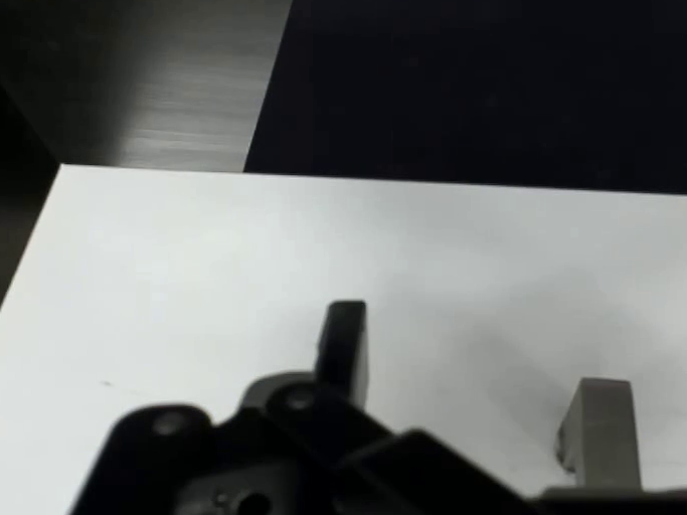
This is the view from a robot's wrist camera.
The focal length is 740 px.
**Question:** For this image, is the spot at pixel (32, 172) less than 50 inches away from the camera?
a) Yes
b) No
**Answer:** a

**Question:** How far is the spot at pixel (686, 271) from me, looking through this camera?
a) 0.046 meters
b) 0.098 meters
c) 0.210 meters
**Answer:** c

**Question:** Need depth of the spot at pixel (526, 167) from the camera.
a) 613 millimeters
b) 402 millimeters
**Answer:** b

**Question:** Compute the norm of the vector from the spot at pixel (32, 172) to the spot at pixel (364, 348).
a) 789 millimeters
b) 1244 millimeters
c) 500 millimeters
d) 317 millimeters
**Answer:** a

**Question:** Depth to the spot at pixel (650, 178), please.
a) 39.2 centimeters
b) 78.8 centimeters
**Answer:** a

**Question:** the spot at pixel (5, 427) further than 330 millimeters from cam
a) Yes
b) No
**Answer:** b

